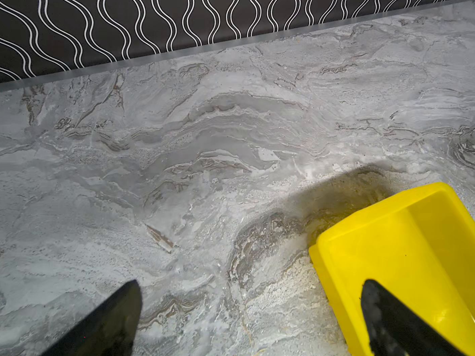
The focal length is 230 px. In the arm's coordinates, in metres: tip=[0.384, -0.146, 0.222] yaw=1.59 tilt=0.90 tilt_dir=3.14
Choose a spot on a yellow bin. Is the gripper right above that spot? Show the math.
Yellow bin: at (412, 243)
Where the gripper would land: (246, 287)
Offset right in the picture ~ 0.228 m
Offset up in the picture ~ 0.049 m
Picture right, in the arm's axes = (cos(yaw), sin(yaw)) = (cos(1.59), sin(1.59)) = (-0.019, 1.000)
Picture up, in the arm's axes = (-sin(yaw), cos(yaw)) = (-1.000, -0.019)
Move = offset right * picture right + offset up * picture up = 0.228 * (-0.019, 1.000) + 0.049 * (-1.000, -0.019) = (-0.053, 0.227) m
New position = tip + move = (0.384, -0.146) + (-0.053, 0.227) = (0.331, 0.081) m
Distance to move = sqrt((-0.053)**2 + 0.227**2) = 0.233 m
Lined up (within 0.02 m)? 0.233 >= 0.02, so no
